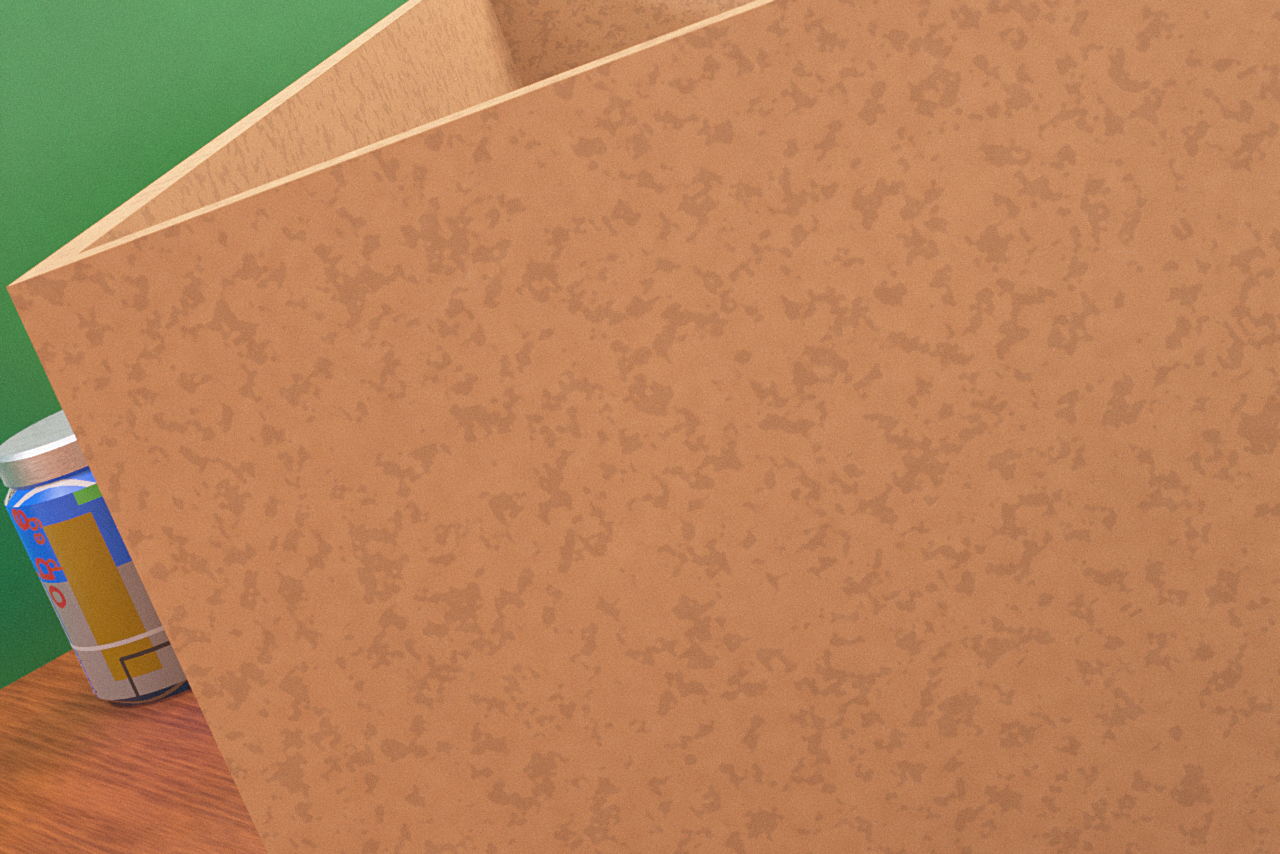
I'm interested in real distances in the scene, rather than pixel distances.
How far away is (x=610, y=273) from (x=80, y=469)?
1.742ft

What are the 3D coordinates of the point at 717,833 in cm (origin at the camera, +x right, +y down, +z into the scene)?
(1.5, 7.6, 42.7)

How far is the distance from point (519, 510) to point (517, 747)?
47 mm

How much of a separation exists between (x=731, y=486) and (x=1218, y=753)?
103mm

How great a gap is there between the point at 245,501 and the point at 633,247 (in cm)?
8.5

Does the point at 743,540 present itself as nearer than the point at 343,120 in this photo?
Yes

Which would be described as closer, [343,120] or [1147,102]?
[1147,102]

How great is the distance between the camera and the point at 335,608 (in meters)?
0.418

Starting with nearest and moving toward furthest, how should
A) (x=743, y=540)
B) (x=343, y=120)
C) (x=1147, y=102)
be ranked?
1. (x=1147, y=102)
2. (x=743, y=540)
3. (x=343, y=120)

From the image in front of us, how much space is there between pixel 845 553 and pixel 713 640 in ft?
0.096

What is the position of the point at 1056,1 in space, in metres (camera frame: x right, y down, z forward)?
(0.070, -0.071, 0.379)

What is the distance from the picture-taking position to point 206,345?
1.328 feet

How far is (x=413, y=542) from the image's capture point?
413 mm

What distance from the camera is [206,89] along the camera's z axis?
106.9cm

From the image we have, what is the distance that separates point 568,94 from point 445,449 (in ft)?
0.223

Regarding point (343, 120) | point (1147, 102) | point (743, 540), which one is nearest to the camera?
point (1147, 102)

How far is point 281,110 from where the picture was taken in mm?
582

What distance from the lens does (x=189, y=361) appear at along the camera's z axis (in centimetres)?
40.6

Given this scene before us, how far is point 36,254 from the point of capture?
1022 millimetres

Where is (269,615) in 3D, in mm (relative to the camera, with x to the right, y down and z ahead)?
(-68, 35, 419)

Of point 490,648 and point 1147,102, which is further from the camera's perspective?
point 490,648

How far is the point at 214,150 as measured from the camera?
521mm

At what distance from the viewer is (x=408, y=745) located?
0.425m
